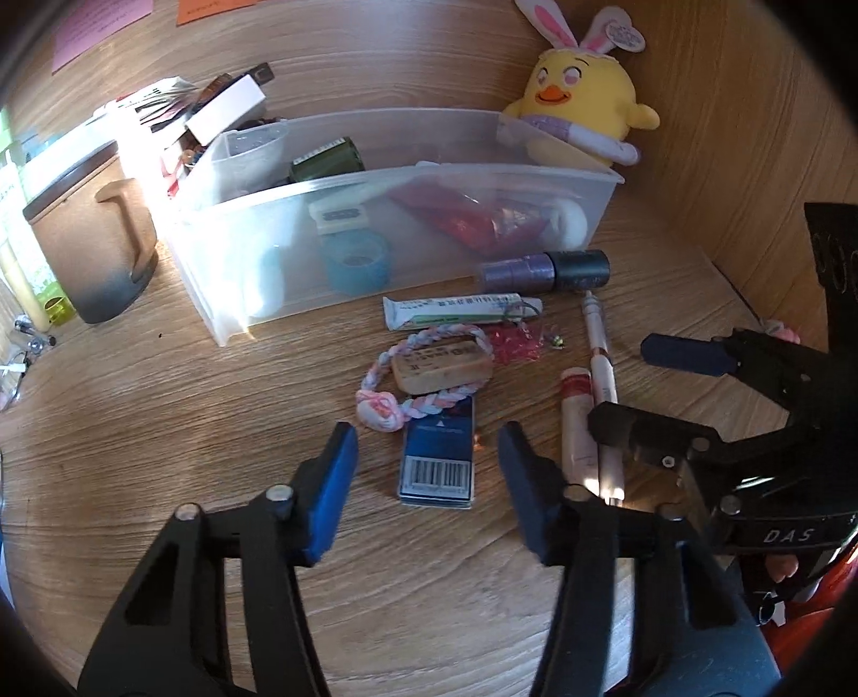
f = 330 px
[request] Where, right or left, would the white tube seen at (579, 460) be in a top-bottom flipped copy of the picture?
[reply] right
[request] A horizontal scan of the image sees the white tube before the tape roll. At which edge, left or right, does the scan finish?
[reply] left
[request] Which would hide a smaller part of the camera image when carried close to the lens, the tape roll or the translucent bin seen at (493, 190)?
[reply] the tape roll
